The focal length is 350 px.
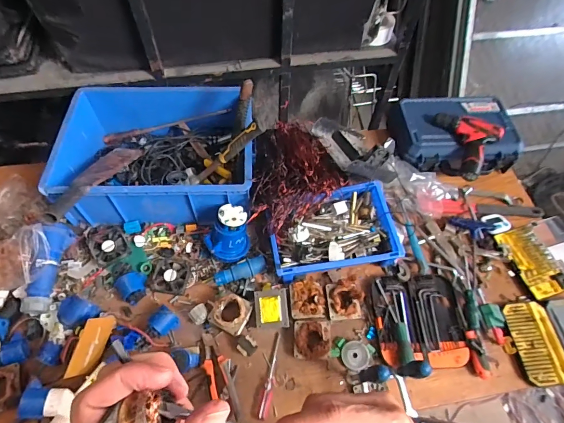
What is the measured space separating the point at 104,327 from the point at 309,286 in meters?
0.465

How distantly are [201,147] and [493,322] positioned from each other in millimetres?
905

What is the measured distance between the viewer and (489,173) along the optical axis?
3.666 ft

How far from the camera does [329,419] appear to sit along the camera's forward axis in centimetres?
21.2

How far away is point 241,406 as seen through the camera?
75.9 cm

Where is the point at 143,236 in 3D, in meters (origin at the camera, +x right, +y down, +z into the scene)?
(-0.363, 0.066, 0.922)

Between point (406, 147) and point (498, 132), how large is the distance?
254 millimetres

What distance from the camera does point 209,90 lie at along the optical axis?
3.285 ft

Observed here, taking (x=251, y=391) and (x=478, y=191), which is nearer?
(x=251, y=391)

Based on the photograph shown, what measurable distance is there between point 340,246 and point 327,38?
0.642m

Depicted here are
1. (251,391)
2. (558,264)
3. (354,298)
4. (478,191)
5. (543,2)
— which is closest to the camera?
(251,391)

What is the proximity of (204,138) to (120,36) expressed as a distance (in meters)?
0.338

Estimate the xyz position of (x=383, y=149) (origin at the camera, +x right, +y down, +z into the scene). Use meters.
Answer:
(0.289, -0.178, 1.003)

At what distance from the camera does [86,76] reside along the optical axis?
1.027m

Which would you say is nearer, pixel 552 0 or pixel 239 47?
pixel 239 47

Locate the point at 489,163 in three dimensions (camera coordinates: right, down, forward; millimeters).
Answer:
(644, -151, 1096)

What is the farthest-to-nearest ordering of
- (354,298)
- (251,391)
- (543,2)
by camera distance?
(543,2) → (354,298) → (251,391)

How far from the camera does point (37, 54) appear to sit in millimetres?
1007

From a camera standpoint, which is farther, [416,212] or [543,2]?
[543,2]

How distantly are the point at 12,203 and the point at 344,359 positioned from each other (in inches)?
37.92

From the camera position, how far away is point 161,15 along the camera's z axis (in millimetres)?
1050

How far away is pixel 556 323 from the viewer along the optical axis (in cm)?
88.7

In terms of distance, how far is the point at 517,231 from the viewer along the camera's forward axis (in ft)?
3.386
